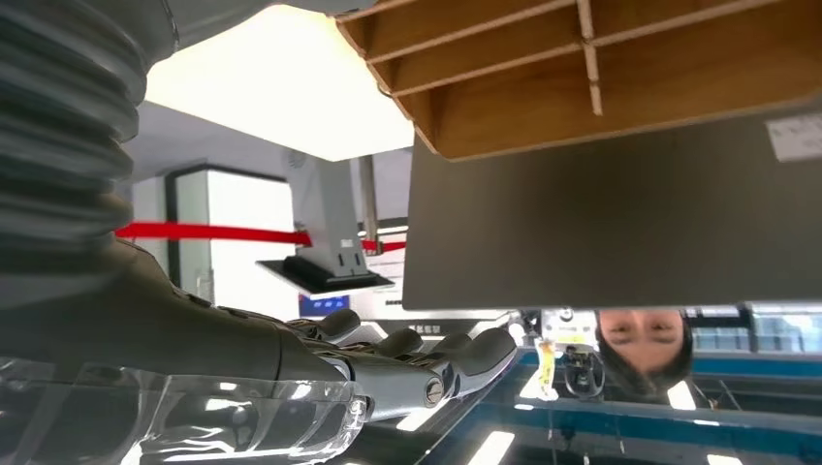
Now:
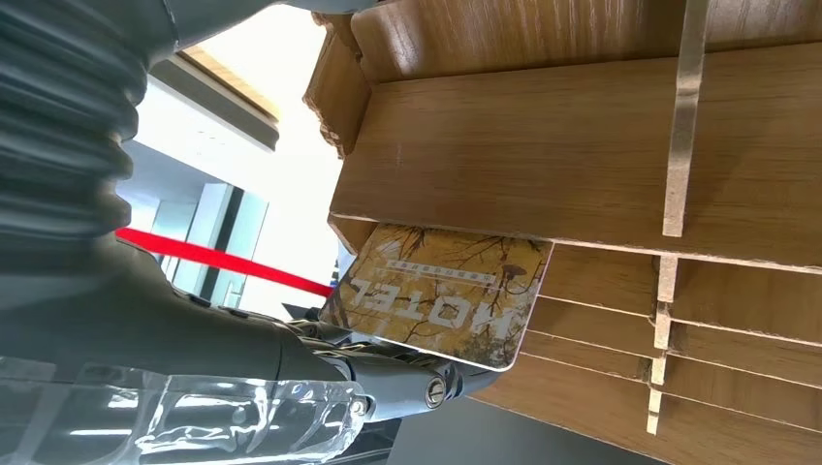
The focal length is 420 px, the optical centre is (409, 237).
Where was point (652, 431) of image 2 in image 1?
[597, 109]
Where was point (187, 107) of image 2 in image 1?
out of view
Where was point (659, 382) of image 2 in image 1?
[588, 33]
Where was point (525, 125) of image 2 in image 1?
out of view
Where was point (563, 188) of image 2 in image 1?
out of view
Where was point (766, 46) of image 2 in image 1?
out of view
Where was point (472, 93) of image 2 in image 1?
out of view
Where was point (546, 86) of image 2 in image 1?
out of view
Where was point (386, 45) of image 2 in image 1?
out of view
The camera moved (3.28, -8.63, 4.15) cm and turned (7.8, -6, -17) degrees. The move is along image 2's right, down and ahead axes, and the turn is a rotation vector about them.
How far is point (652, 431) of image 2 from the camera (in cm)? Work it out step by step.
Match in image 1: (597, 109)
Lens distortion: small
Corrected for the turn = (597, 109) rotated by (-7.8, 6, 17) degrees = (669, 231)
Shift in y = 231 - 431 = -200 px
Pixels from centre = 231 - 237 = -6 px
Depth = (focal length * move down - pixels from centre * move ahead) / shift = (420 * (-8.63) - (-6) * 4.15) / (-200) = (-3624.6 - (-24.9)) / (-200) = -3599.7 / (-200) = 18.0 cm
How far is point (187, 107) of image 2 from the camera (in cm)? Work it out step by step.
Match in image 1: out of view, so can't triangulate
Estimated depth ≈ 24.3 cm
